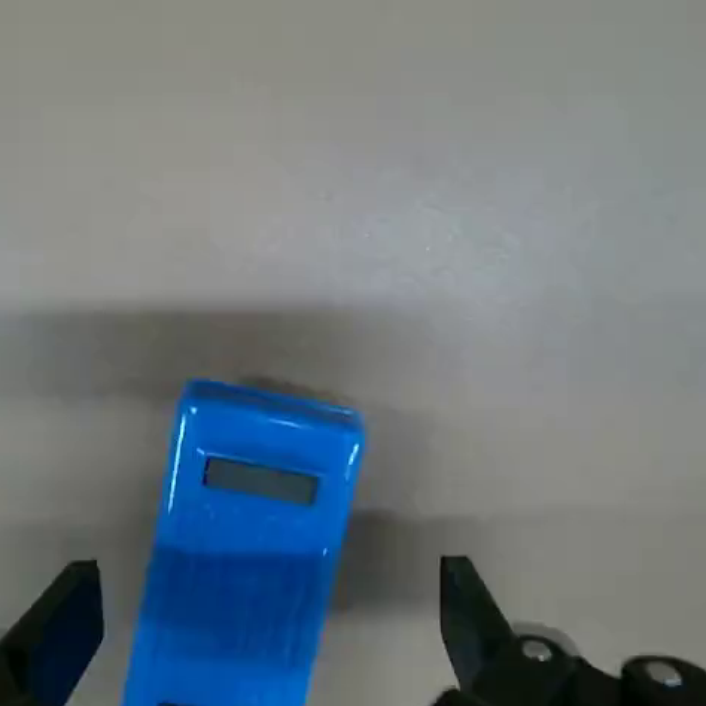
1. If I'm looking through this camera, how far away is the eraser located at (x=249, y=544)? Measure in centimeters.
15cm.
